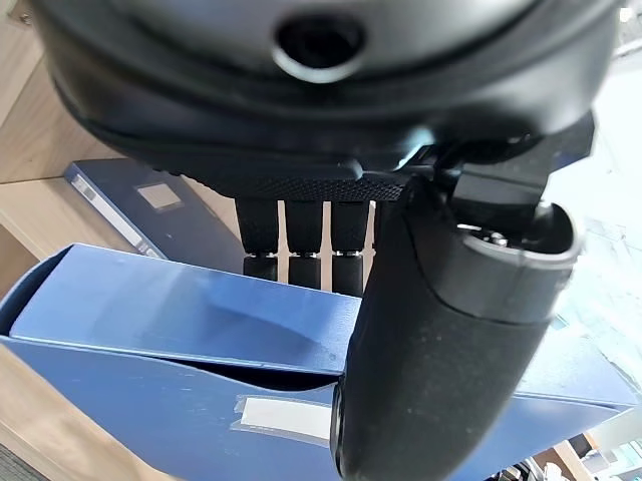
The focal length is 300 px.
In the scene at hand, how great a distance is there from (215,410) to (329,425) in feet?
0.140

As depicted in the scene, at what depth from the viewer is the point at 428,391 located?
70 mm

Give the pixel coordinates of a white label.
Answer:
(285,415)

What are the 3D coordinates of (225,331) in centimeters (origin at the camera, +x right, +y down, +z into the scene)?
(-3.9, 2.8, 10.9)

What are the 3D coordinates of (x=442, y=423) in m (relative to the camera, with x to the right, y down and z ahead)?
(0.026, 0.042, 0.074)

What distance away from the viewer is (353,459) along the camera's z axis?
87 mm

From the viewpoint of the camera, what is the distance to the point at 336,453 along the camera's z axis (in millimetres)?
95

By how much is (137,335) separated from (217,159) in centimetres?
7.2

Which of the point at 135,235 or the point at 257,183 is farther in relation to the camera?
the point at 135,235

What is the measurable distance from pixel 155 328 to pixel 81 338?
20 millimetres

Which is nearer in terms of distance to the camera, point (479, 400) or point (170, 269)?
point (479, 400)

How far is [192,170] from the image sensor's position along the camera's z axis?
0.070m

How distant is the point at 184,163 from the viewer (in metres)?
0.067

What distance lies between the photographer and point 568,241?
0.059 metres

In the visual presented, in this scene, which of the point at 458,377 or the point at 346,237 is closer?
the point at 458,377

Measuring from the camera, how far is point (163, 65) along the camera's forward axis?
4.8 cm

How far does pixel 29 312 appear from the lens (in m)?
0.091

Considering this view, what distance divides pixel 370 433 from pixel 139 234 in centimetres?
47.4
